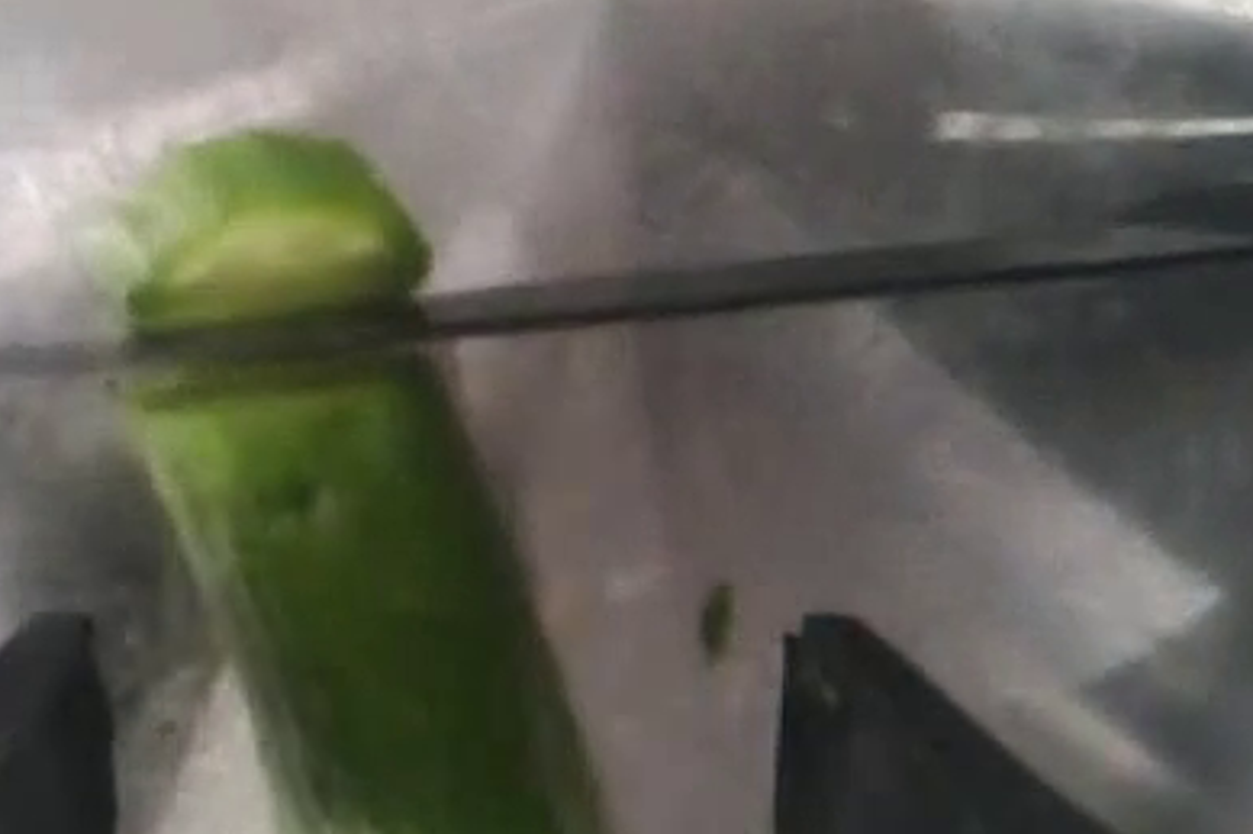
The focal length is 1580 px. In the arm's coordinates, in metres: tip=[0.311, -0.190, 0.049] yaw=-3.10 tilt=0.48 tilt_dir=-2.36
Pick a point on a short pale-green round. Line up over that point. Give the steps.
Short pale-green round: at (259, 227)
Where the gripper would land: (433, 715)
Error right in the picture ≈ -0.010 m
Error up in the picture ≈ 0.037 m
Picture right, in the arm's axes = (cos(yaw), sin(yaw)) = (cos(-3.10), sin(-3.10)) = (-0.999, -0.042)
Picture up, in the arm's axes = (-sin(yaw), cos(yaw)) = (0.042, -0.999)
Move = error right · picture right + error up · picture up = -0.010 · (-0.999, -0.042) + 0.037 · (0.042, -0.999) = (0.012, -0.037) m
New position = tip + move = (0.311, -0.190) + (0.012, -0.037) = (0.323, -0.227) m
Distance to move = √(0.012² + (-0.037)²) = 0.039 m
Lined up before the move (within 0.02 m)? 0.039 ≥ 0.02, so no
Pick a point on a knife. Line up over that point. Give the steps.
Knife: at (690, 294)
Where the gripper would land: (433, 715)
Error right in the picture ≈ 0.034 m
Error up in the picture ≈ 0.032 m
Picture right, in the arm's axes = (cos(yaw), sin(yaw)) = (cos(-3.10), sin(-3.10)) = (-0.999, -0.042)
Picture up, in the arm's axes = (-sin(yaw), cos(yaw)) = (0.042, -0.999)
Move = error right · picture right + error up · picture up = 0.034 · (-0.999, -0.042) + 0.032 · (0.042, -0.999) = (-0.033, -0.033) m
New position = tip + move = (0.311, -0.190) + (-0.033, -0.033) = (0.278, -0.223) m
Distance to move = √((-0.033)² + (-0.033)²) = 0.047 m
Lined up before the move (within 0.02 m)? 0.047 ≥ 0.02, so no
